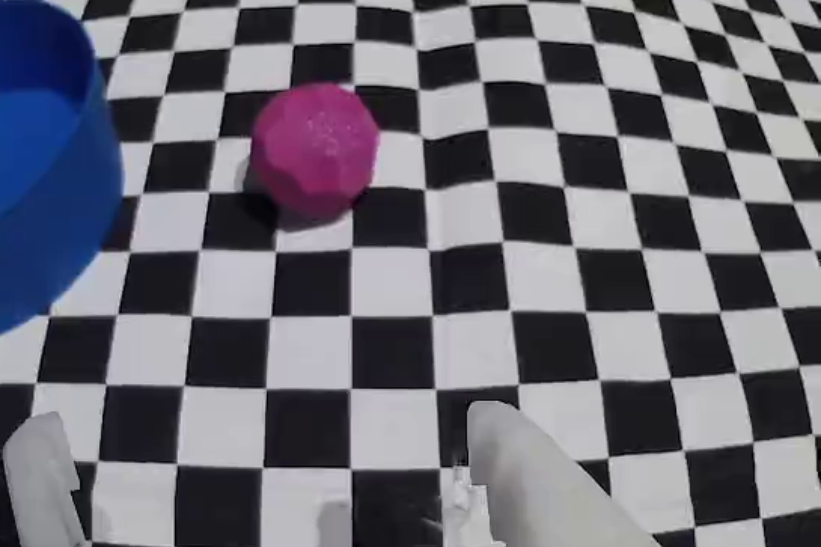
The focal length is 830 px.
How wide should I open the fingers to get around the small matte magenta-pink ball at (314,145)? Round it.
roughly 3 cm
